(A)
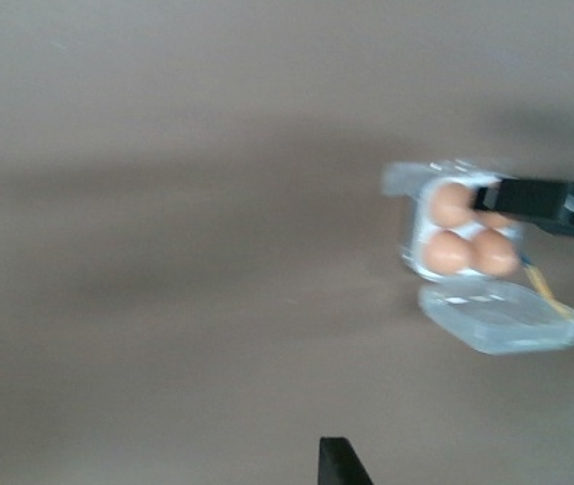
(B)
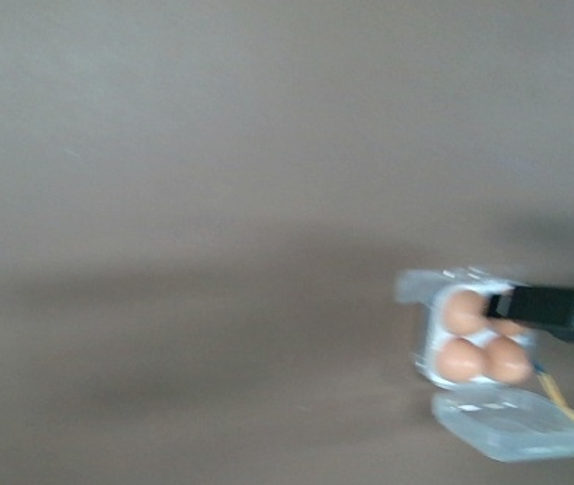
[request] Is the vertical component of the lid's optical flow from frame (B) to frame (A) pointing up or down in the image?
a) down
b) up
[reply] b
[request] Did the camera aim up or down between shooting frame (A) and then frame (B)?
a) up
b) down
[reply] a
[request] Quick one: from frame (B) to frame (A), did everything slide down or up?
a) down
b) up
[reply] b
